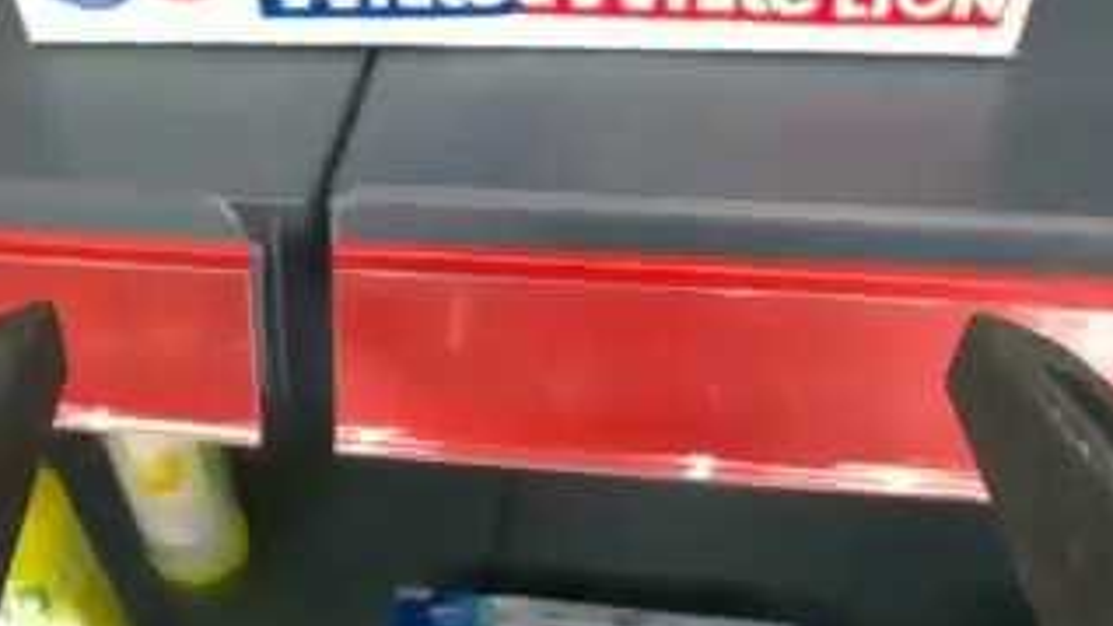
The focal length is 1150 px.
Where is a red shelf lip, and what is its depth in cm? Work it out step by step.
Position in the image: (708, 368)
Endpoints: (929, 493), (941, 270)
Span in pixels = √((941 − 929)² + (493 − 270)²) = 223 px
True span ≈ 3.8 cm
Distance from the camera = focal length × true span ÷ span in pixels = 1150 × 3.8 ÷ 223 = 19.6 cm
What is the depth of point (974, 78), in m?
0.21
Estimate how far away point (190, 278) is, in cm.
20.8
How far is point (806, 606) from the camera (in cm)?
61.8
